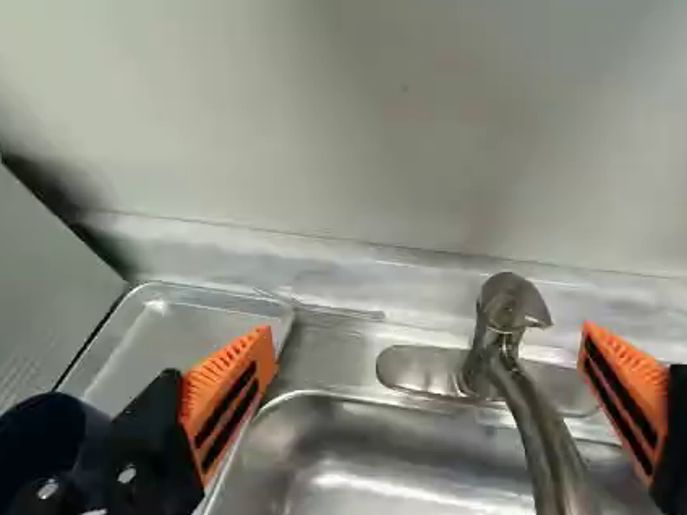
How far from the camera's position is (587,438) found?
1.257 ft

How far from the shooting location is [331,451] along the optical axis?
1.934 feet

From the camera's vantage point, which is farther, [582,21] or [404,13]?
[404,13]

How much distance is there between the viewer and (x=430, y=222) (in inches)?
16.33

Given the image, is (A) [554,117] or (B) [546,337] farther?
(B) [546,337]

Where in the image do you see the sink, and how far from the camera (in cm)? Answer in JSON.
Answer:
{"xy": [350, 473], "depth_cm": 58.9}

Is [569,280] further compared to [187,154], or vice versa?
[187,154]

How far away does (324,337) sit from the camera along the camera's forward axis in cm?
51.7

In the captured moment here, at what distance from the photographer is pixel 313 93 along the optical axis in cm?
33.1

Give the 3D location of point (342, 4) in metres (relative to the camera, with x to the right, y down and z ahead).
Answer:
(-0.001, -0.175, 0.267)

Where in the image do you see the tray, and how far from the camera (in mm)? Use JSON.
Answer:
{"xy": [182, 324], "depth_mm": 572}

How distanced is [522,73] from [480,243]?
0.20 metres

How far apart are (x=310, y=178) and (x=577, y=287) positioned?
1.034 ft

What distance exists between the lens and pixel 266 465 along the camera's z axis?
0.52m

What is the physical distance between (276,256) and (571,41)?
0.39 metres

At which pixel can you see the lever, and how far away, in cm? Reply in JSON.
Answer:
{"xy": [520, 303], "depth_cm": 28.7}

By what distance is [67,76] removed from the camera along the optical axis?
1.328 ft

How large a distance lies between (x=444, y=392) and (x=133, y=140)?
42.9cm

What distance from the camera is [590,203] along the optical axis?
0.33 meters

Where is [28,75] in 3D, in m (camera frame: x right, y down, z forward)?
(-0.293, -0.173, 0.418)
